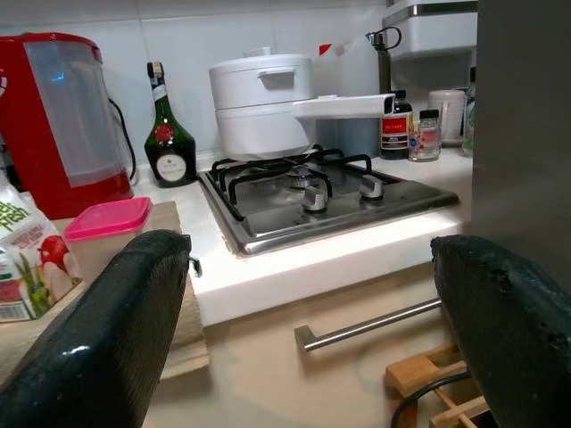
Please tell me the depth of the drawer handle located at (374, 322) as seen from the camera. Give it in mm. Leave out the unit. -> 391
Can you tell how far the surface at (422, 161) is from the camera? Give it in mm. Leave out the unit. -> 696
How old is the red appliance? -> Can't tell from the photo.
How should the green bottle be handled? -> Grip gently; it may break.
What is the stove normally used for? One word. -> Cooking
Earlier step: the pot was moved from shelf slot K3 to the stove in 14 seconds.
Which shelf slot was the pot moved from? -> The pot was moved from shelf slot K3.
